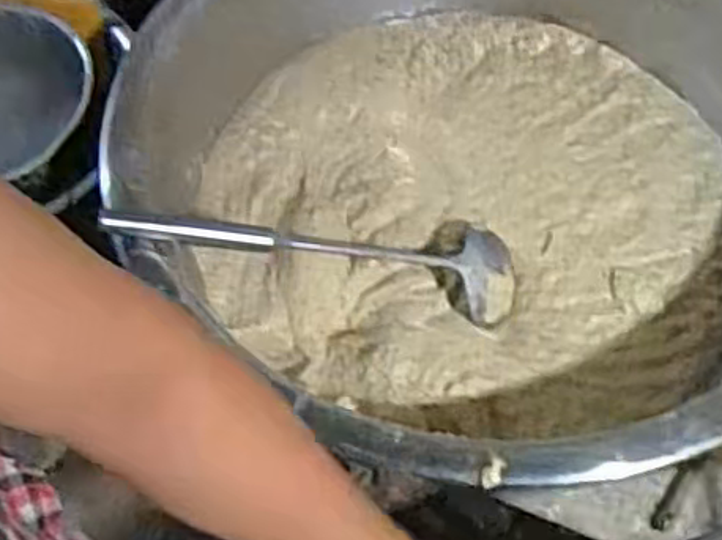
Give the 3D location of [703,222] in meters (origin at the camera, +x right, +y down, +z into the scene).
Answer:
(0.302, -0.042, 0.832)

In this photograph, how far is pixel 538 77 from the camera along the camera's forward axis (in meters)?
0.925

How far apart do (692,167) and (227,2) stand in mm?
456

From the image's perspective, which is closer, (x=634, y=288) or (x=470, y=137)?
(x=634, y=288)

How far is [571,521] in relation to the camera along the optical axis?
2.484ft

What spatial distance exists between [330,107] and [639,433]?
463mm

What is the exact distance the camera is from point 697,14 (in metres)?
0.889

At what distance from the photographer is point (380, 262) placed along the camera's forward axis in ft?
2.701

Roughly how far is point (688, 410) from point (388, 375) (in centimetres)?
23.2

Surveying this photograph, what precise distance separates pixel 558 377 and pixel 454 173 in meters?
0.223

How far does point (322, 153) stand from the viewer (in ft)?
2.918

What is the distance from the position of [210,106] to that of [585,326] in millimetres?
389

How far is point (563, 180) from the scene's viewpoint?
860 mm

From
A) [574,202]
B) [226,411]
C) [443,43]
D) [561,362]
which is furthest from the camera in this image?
[443,43]

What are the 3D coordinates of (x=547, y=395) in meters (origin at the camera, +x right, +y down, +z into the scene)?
(0.149, 0.100, 0.751)

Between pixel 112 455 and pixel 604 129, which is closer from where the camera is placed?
pixel 112 455

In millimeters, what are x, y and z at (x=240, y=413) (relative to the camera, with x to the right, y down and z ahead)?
(-54, 64, 417)

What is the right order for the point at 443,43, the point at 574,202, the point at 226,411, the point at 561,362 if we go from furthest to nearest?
the point at 443,43 → the point at 574,202 → the point at 561,362 → the point at 226,411

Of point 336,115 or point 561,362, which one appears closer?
point 561,362

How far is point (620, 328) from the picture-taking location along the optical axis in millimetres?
780

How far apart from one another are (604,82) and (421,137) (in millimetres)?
188

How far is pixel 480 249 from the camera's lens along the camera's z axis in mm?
788

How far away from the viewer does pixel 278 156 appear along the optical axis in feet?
2.904
